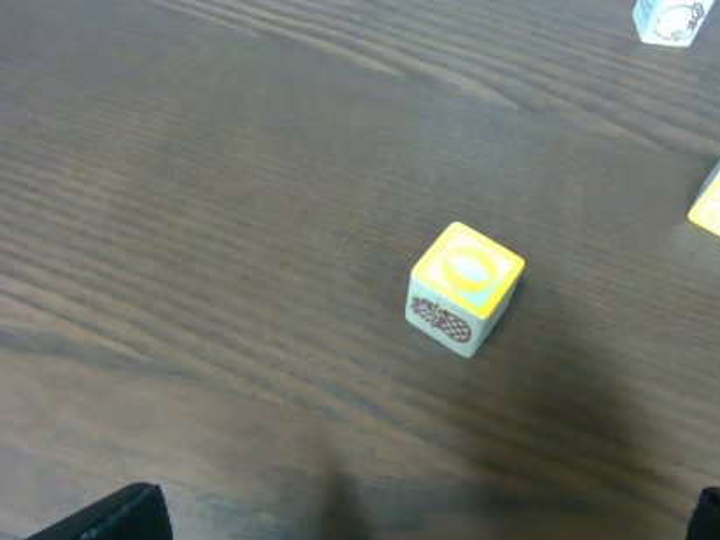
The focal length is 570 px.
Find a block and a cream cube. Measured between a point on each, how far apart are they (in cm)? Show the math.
Block: pixel (467, 270), depth ≈ 19.2 cm
Cream cube: pixel (670, 27), depth ≈ 31.4 cm
Gap in the image plane ≈ 19.1 cm
Depth gap = 31.4 − 19.2 = 12.2 cm
Straight-line distance = √(gap in the image plane² + depth gap²) = √(19.1² + 12.2²) = 22.7 cm
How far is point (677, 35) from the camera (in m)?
0.32
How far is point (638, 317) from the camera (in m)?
0.23
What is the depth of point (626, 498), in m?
0.19
